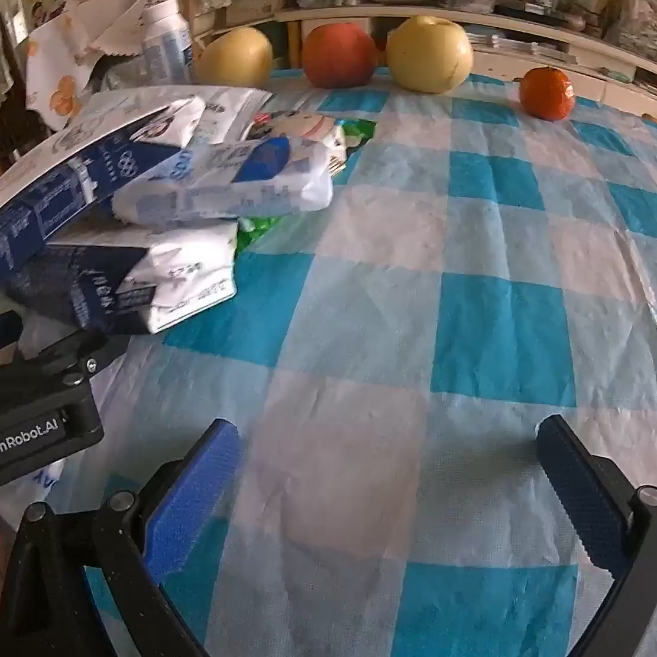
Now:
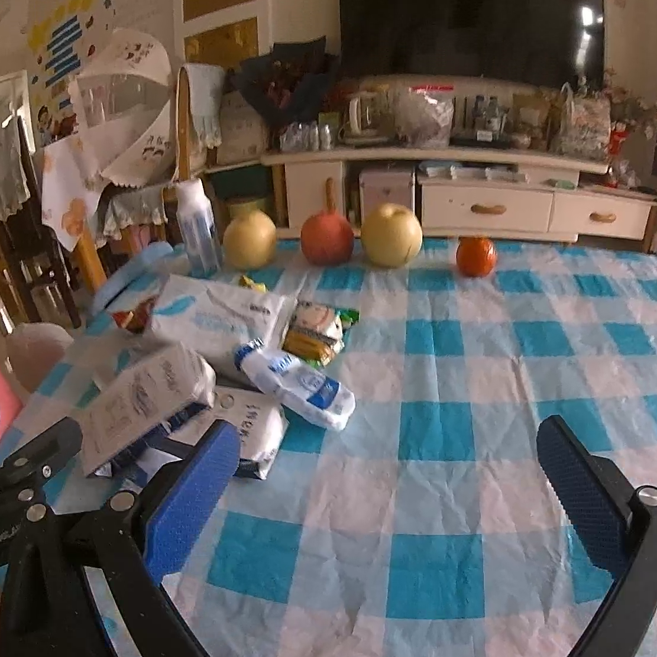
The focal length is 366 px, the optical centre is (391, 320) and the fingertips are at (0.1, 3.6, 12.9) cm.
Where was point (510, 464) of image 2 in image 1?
[630, 419]
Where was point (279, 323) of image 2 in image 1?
[238, 123]
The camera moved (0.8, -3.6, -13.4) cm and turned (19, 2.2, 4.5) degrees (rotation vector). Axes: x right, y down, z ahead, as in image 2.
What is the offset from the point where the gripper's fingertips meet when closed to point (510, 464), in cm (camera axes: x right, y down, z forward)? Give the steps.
Same point in image 1: (630, 419)
Lens distortion: too large to triangulate
Depth ≈ 23.5 cm
Right of the camera ≈ 8.4 cm
Down from the camera ≈ 10.2 cm
From the fingertips = (right, down, depth) - fingertips = (8.4, 10.2, 23.5) - (0.1, 3.6, 12.9) = (8.3, 6.6, 10.6) cm
Would closing now pinch that exact spot? no
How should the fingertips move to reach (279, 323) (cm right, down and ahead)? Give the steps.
Same point in image 1: (238, 123)
Lens distortion: too large to triangulate
Depth ≈ 31.0 cm
Right of the camera ≈ -9.8 cm
Down from the camera ≈ 0.3 cm
From the fingertips = (right, down, depth) - fingertips = (-9.8, 0.3, 31.0) - (0.1, 3.6, 12.9) = (-9.9, -3.3, 18.1) cm
Would closing now pinch that exact spot? no
